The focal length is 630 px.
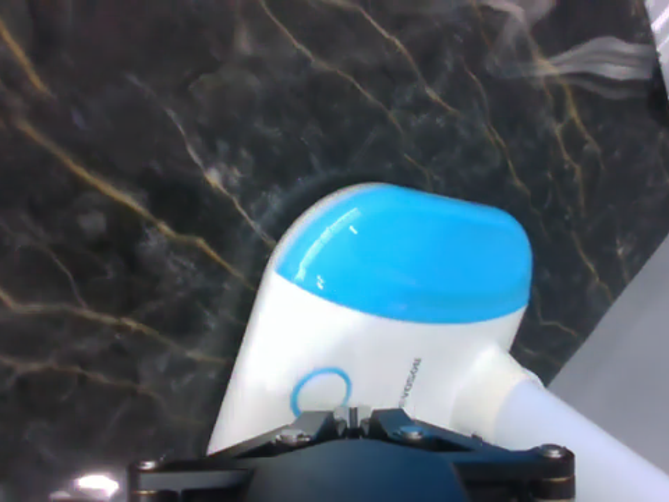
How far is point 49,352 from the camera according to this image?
221 millimetres

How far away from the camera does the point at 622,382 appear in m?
0.55

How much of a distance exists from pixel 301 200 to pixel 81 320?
91 millimetres

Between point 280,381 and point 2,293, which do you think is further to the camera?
point 280,381

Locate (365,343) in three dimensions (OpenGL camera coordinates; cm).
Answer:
(1.3, -3.9, -26.1)

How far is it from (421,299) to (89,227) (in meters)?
0.13

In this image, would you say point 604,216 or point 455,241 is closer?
point 455,241

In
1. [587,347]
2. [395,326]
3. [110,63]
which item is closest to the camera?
[110,63]

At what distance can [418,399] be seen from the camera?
0.29 metres

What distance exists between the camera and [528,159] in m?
0.32

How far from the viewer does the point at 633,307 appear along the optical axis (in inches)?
22.66

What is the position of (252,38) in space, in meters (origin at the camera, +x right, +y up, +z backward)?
(-0.027, 0.071, -0.212)

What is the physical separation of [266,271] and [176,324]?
0.04 meters

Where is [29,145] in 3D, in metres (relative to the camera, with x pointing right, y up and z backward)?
(-0.089, 0.031, -0.190)

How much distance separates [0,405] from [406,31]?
0.650ft

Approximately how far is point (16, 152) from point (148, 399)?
10.9 centimetres

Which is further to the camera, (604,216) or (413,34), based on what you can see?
(604,216)

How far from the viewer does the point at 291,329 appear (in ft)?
0.81

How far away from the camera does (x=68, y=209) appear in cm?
20.4

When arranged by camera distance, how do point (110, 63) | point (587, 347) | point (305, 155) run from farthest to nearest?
point (587, 347)
point (305, 155)
point (110, 63)

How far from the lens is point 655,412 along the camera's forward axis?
0.52 meters

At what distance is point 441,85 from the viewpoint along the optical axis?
0.871ft

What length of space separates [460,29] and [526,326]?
0.637 feet
